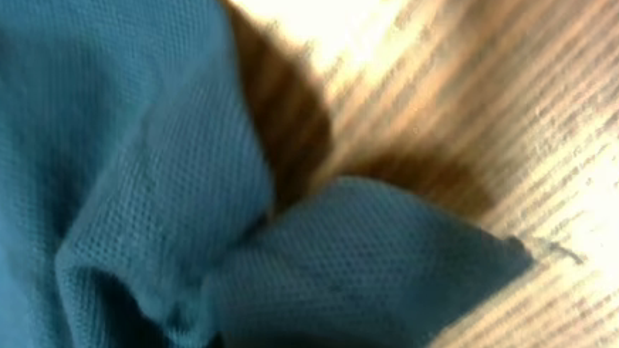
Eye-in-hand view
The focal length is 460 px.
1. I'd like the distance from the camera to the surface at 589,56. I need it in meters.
0.073 m
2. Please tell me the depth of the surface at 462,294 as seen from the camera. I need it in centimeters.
8.1 cm
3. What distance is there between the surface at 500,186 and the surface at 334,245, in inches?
1.3 in
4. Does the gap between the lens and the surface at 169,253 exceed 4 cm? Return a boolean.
True
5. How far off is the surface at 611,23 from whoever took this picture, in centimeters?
7.0 cm
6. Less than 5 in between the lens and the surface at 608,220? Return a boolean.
True
